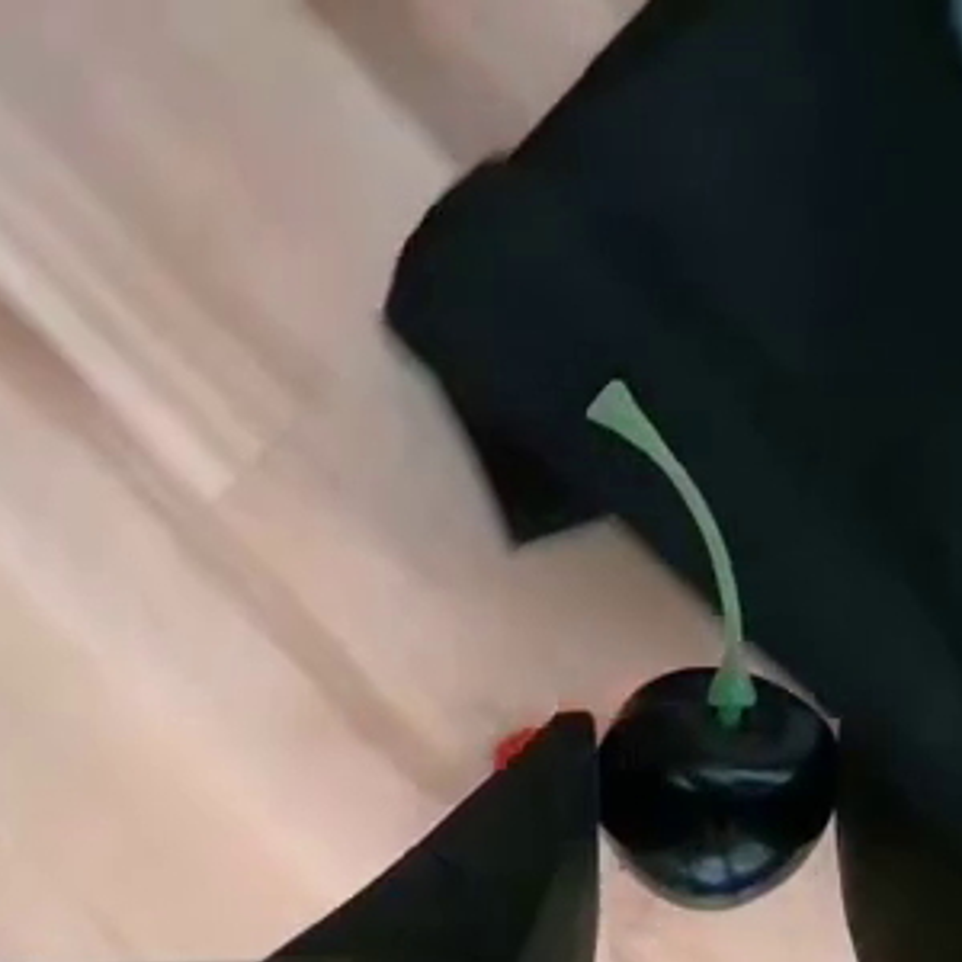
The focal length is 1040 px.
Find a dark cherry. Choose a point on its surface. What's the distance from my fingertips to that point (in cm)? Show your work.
Where the fingertips would meet: pixel (731, 756), depth ≈ 10.9 cm
Dark cherry: pixel (713, 787), depth ≈ 9.7 cm
Forward = object depth − fingertip depth = 9.7 − 10.9 = -1.2 cm
Right of the fingertips ≈ -0.3 cm
Down from the fingertips ≈ 0.1 cm
Straight-line distance = √(forward² + right² + down²) = √((-1.2)² + (-0.3)² + 0.1²) = 1.2 cm
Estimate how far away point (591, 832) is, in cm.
8.5
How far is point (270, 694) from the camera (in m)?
0.23
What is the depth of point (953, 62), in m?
0.19
